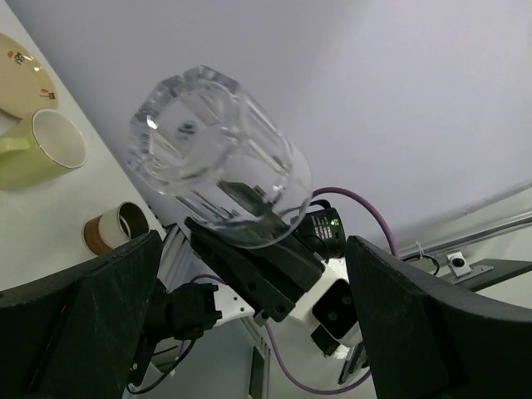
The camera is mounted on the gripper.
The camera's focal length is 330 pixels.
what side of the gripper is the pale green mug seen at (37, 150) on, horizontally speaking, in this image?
left
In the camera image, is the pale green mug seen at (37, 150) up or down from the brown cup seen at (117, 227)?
up
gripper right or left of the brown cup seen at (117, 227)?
right
